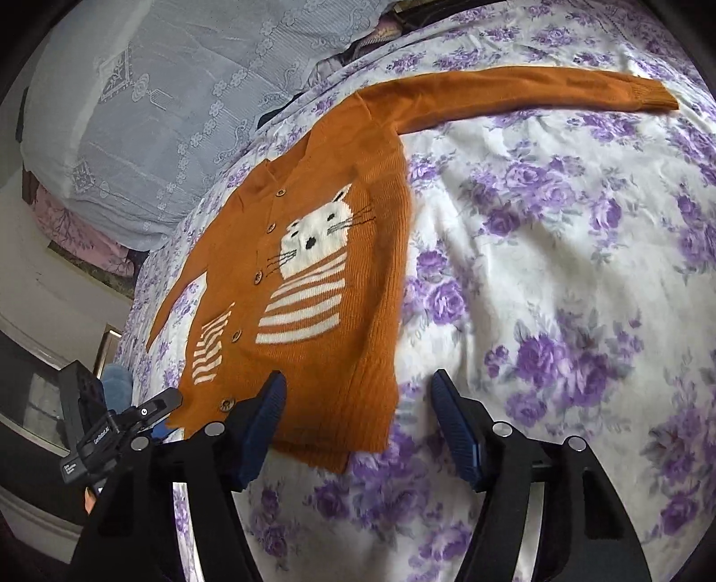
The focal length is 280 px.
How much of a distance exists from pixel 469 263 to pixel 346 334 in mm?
71

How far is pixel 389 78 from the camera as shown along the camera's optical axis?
1.004ft

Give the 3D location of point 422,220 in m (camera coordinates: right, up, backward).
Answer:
(0.038, 0.051, -0.158)

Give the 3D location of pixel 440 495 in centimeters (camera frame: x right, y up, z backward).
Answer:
(3.2, -7.5, -8.7)

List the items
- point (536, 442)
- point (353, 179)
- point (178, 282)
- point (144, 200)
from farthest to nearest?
1. point (144, 200)
2. point (178, 282)
3. point (353, 179)
4. point (536, 442)

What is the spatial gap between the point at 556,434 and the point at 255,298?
0.22 m

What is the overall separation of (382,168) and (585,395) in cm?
19.4

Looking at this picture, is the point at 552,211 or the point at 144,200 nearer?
the point at 552,211

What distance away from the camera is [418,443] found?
0.338 feet

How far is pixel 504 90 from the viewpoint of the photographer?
157 mm

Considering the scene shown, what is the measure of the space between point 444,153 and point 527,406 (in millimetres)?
175

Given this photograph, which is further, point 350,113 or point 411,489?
point 350,113

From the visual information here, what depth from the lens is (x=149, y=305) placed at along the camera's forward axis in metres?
0.68

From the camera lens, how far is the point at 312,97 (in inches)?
16.27

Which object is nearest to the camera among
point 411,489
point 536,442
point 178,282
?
point 536,442

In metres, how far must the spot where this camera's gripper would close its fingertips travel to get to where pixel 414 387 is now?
0.03

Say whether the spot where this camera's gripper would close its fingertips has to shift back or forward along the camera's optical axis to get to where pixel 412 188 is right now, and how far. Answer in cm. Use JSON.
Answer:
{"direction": "forward", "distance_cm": 4.5}

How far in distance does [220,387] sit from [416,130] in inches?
11.00

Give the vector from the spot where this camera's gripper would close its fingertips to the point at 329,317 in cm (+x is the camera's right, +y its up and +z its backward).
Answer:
(-1.8, 3.0, -2.3)

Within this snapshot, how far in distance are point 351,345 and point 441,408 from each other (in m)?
0.06

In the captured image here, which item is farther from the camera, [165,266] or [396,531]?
[165,266]

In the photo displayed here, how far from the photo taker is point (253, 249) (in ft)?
0.93

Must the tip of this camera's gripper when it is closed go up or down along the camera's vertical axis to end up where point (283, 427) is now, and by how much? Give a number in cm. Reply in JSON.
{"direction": "down", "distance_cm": 2.6}

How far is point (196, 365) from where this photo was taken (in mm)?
254

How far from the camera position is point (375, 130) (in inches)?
9.01

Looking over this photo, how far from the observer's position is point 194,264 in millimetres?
412

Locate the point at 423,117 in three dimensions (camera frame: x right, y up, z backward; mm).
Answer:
(57, 168, -202)
